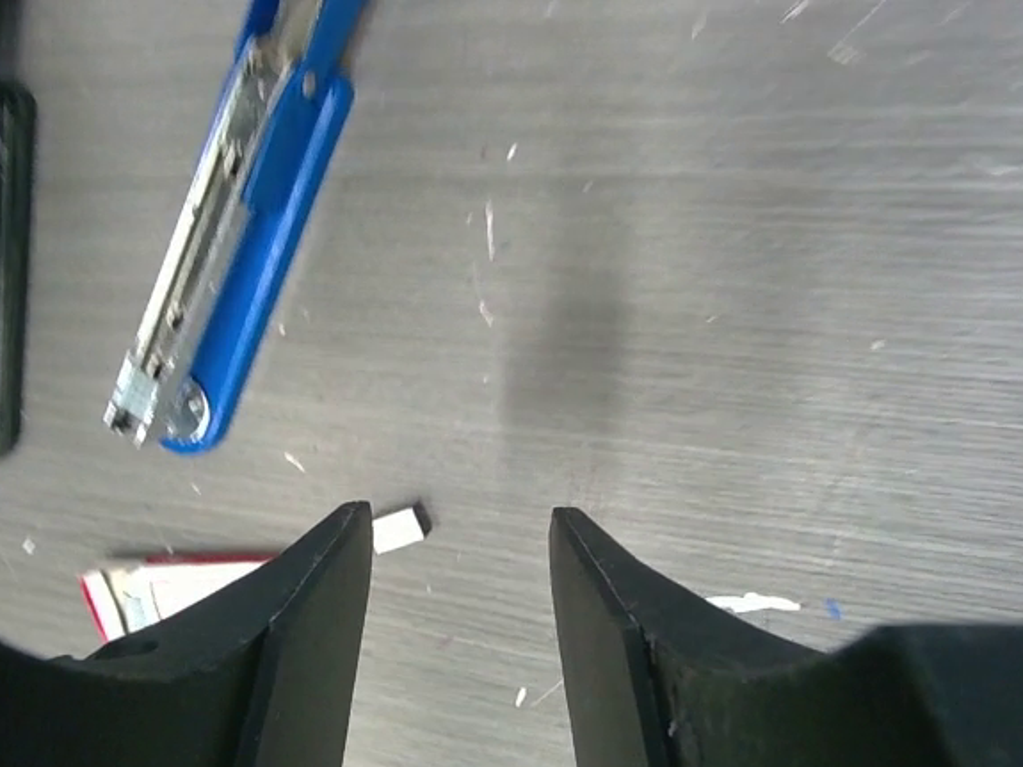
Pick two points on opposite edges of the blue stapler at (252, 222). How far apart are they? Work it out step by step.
Real size ≈ 3.9 cm
Endpoints: (186, 199), (300, 240)
Size in the image = √((300 − 186)² + (240 − 199)²) = 121 px
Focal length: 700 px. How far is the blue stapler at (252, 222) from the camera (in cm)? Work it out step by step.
Depth = focal length × real size / size in the image = 700 × 3.9 / 121 = 22.6 cm
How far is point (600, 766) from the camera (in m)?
0.095
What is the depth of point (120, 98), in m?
0.253
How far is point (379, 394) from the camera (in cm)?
25.2
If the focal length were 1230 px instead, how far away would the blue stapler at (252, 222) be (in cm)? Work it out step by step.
Depth = focal length × real size / size in the image = 1230 × 3.9 / 121 = 39.6 cm
